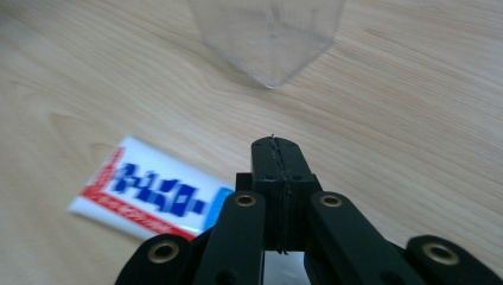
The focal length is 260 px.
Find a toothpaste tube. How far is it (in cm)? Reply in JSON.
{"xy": [147, 195], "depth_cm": 16.4}
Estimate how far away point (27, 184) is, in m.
0.182
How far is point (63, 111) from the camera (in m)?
0.216
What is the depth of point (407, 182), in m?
0.157
